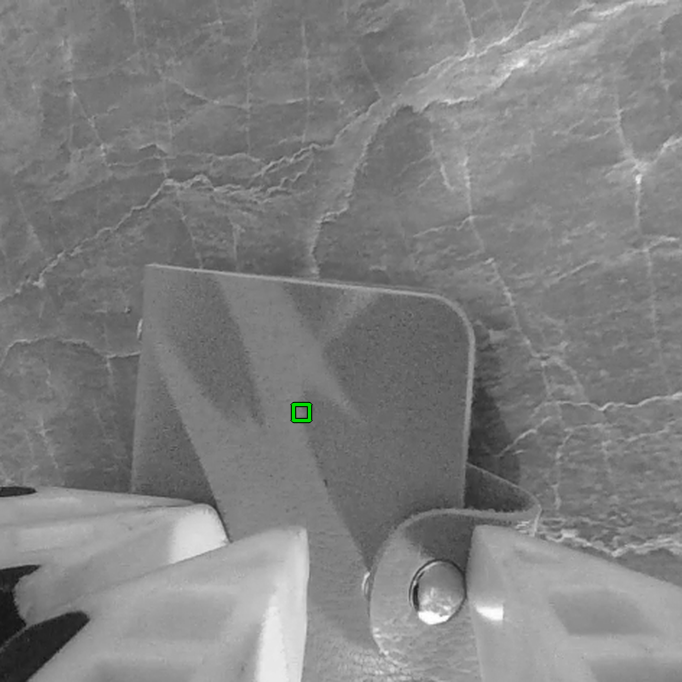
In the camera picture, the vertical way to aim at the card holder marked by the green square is up.
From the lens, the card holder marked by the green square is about 9.9 centimetres away.
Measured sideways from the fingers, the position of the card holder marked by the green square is 1.6 centimetres to the left.
